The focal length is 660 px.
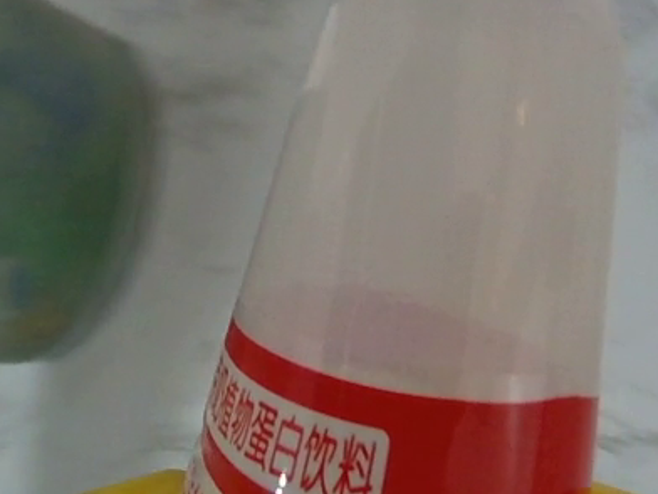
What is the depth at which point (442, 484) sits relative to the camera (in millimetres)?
63

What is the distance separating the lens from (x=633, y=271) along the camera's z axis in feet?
0.66

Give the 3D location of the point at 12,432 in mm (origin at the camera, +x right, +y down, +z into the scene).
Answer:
(-200, 117, 421)

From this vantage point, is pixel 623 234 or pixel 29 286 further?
pixel 29 286

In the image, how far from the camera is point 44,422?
40.0cm

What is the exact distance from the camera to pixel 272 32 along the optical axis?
0.32 m

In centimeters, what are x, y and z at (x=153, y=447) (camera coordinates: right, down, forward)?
(-8.8, 10.1, 33.3)

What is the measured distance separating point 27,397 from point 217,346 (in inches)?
6.89

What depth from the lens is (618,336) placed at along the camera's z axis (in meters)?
0.20

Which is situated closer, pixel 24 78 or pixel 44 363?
pixel 24 78

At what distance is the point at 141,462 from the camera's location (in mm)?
337

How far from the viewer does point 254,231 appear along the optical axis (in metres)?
0.31

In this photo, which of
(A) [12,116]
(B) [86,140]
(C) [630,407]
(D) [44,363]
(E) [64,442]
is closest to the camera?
(C) [630,407]

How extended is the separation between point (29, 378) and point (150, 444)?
0.13m

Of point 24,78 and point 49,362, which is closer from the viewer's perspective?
point 24,78

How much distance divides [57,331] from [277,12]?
0.676ft

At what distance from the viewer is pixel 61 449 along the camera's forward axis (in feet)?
1.26

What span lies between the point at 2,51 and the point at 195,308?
0.478 ft

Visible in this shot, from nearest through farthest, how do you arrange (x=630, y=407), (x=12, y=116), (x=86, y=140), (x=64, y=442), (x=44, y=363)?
(x=630, y=407) < (x=12, y=116) < (x=86, y=140) < (x=64, y=442) < (x=44, y=363)

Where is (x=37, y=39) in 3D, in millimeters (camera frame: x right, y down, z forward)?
(-139, -99, 320)

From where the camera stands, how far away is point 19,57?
0.30m

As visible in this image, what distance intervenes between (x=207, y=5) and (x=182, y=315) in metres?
0.17

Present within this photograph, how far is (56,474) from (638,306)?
0.33m
